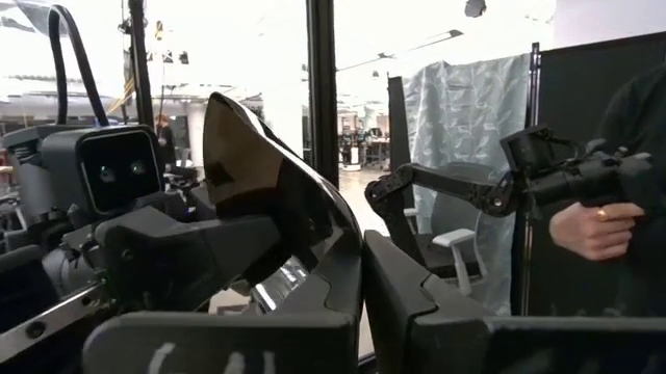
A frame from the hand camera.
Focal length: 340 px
Operator: How far away does the spot at pixel (457, 64) sit from the point where this was shot? A rough figure will do.
Robot: approximately 2.0 m
Operator: Which is nearer to us in this shot, the spot at pixel (535, 262) or the spot at pixel (282, 267)?
Robot: the spot at pixel (282, 267)
Operator: does the spot at pixel (135, 135) sit closer to the lens than the spot at pixel (272, 183) does
Robot: no
Operator: What is the distance between the camera and the spot at pixel (439, 87)? A rough figure will do.
Robot: approximately 2.1 m
Operator: In three-dimensional space, how far apart are the spot at pixel (457, 64) and the spot at pixel (135, 135)? A rough figure will do.
Robot: approximately 2.2 m
Operator: At what distance from the camera does the spot at pixel (446, 61) appear? A rough figure will do.
Robot: approximately 2.1 m
